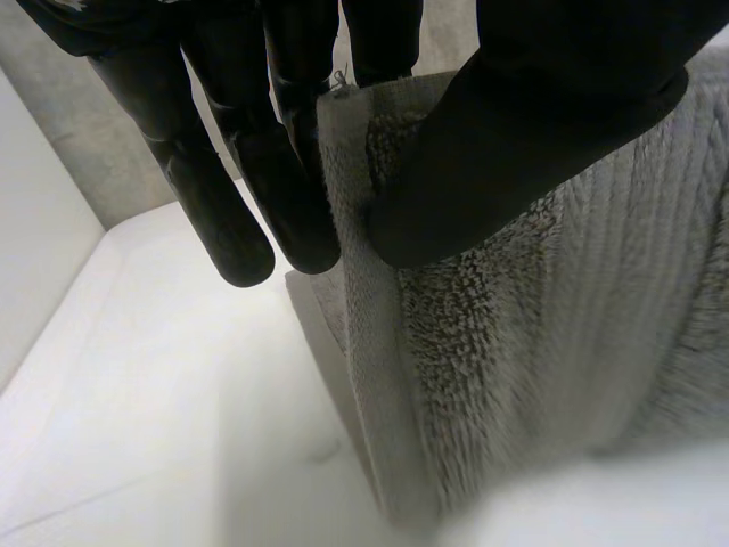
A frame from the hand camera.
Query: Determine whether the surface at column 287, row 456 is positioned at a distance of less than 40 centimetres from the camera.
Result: yes
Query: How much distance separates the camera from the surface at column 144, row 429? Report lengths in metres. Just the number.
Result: 0.285
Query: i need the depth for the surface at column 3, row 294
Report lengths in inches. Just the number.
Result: 16.5
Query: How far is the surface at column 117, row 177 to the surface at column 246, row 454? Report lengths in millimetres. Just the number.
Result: 583
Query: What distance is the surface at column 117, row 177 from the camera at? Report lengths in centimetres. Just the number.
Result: 67.2
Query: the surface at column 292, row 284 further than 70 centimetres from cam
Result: no
